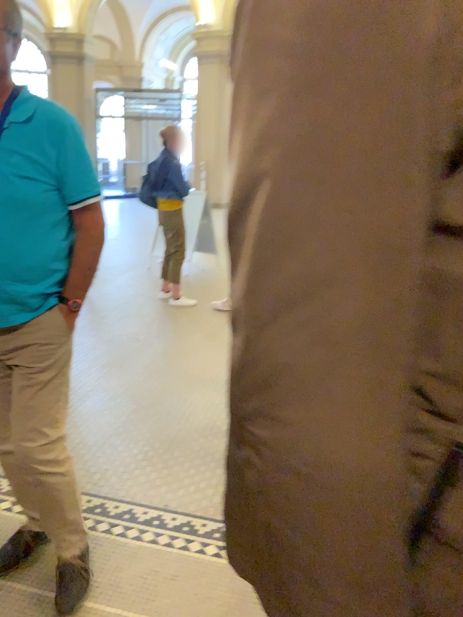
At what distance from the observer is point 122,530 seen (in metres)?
1.99

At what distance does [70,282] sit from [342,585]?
4.29 feet

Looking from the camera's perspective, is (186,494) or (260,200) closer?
(260,200)

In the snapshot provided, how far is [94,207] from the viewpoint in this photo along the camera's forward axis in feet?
5.01

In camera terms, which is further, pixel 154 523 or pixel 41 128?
pixel 154 523

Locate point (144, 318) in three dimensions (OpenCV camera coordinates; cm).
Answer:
(-77, 10, 451)

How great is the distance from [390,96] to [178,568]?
6.03ft

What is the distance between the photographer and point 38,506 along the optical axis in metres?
1.90

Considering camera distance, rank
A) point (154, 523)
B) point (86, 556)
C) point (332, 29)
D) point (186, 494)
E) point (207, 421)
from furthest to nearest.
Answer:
1. point (207, 421)
2. point (186, 494)
3. point (154, 523)
4. point (86, 556)
5. point (332, 29)

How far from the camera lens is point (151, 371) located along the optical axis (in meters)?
3.44

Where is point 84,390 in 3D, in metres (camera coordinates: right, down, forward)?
(-0.91, 0.51, 3.16)

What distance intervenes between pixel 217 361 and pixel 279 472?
128 inches

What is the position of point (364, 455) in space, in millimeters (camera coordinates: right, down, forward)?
(94, 107, 368)

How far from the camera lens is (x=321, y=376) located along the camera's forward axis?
366 mm

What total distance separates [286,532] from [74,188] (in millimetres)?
1270

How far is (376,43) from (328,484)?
0.99 feet

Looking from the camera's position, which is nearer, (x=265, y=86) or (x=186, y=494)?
(x=265, y=86)

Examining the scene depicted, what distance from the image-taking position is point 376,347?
0.35 m

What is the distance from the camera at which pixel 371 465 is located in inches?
14.5

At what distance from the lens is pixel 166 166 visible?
4625 millimetres

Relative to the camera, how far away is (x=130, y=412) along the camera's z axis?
2.88m

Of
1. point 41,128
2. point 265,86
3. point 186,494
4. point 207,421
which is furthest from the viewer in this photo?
point 207,421

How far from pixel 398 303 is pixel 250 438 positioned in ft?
0.57
